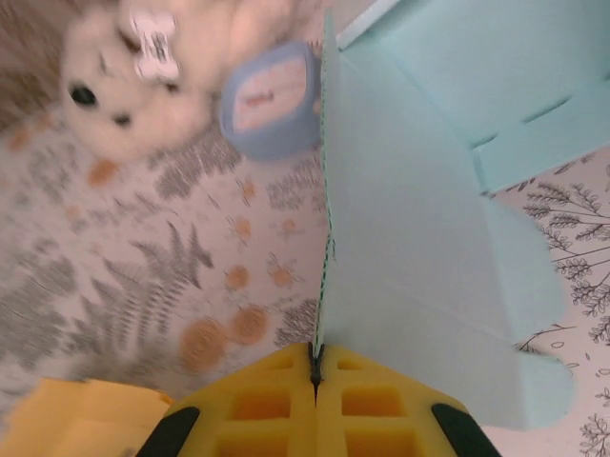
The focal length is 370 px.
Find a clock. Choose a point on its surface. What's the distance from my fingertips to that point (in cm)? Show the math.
Where the fingertips would meet: pixel (315, 364), depth ≈ 9.4 cm
Clock: pixel (270, 100), depth ≈ 31.2 cm
Ahead = object depth − fingertip depth = 31.2 − 9.4 = 21.8 cm
Right of the fingertips ≈ -3.4 cm
Down from the fingertips ≈ -14.3 cm
Total distance = √(ahead² + right² + down²) = √(21.8² + (-3.4)² + (-14.3)²) = 26.3 cm
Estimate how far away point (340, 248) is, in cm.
12.1
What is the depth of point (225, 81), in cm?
34.7
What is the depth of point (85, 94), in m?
0.29
